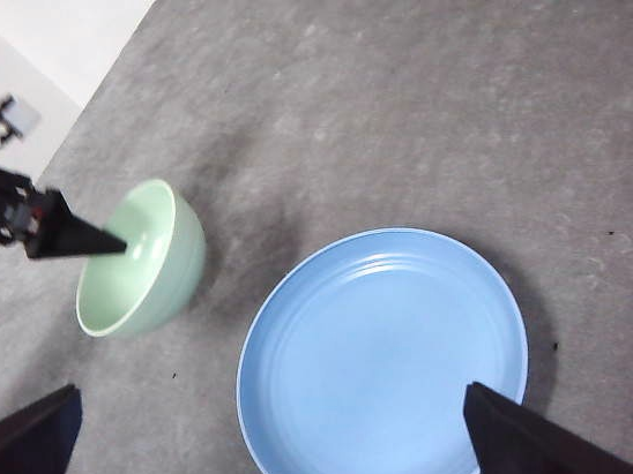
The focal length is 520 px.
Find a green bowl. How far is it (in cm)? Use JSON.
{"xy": [131, 291], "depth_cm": 48.0}
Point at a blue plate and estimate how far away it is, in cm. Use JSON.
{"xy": [367, 345], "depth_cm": 36.5}
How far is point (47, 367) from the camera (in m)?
0.566
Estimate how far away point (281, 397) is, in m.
0.378
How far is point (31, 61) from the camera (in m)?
1.483
